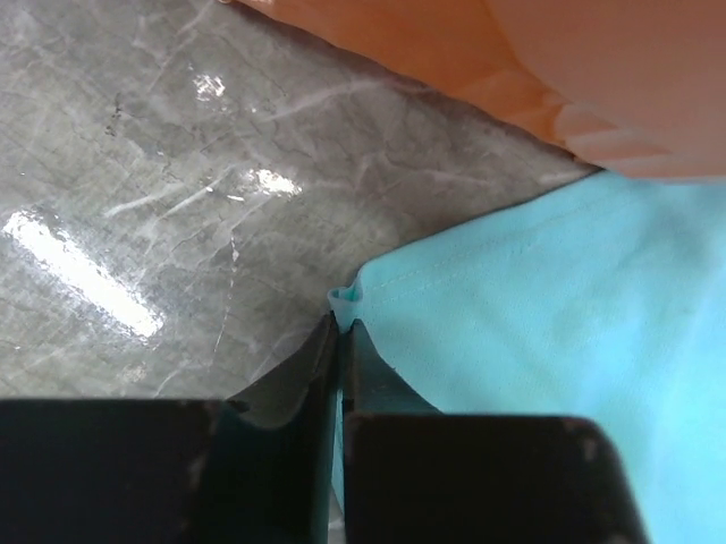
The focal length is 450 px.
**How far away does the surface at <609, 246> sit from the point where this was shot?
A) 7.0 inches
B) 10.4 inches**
A) 7.0 inches

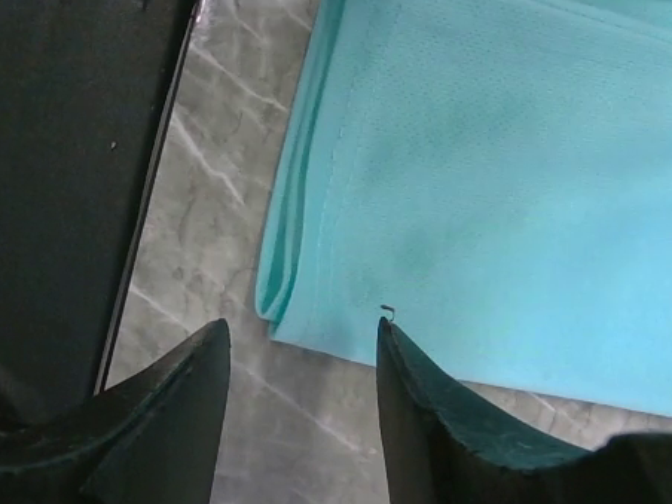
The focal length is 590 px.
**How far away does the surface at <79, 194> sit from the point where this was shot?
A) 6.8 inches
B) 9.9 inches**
A) 6.8 inches

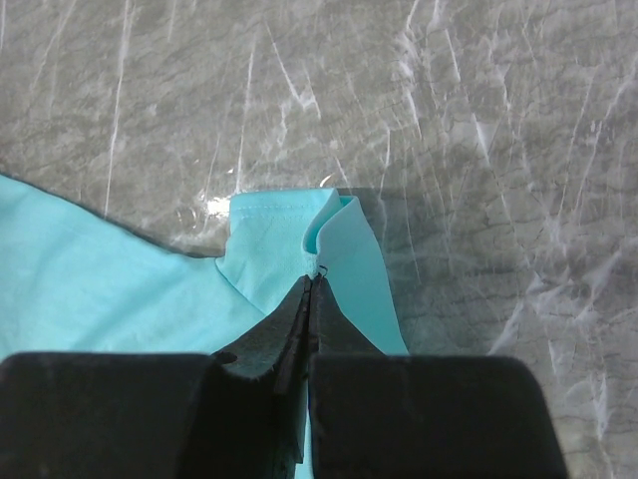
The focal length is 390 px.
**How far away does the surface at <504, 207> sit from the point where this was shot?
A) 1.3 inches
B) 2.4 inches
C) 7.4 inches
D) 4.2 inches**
C) 7.4 inches

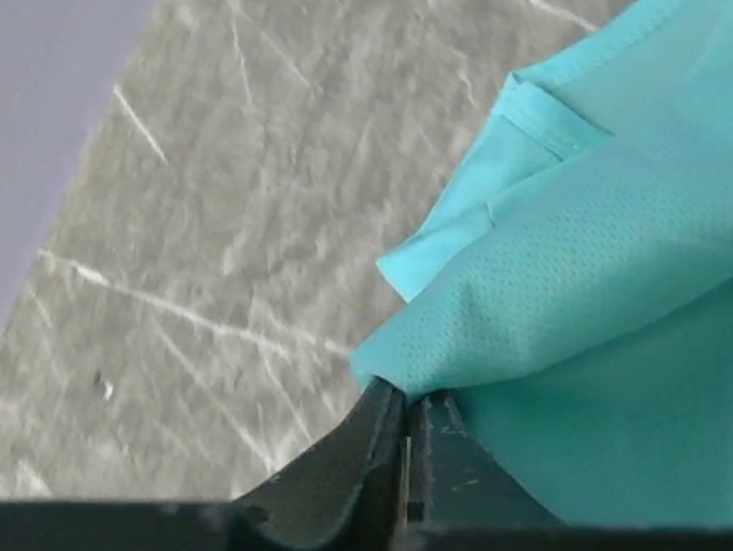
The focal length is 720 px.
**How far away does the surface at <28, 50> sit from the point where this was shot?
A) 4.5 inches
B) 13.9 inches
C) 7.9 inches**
B) 13.9 inches

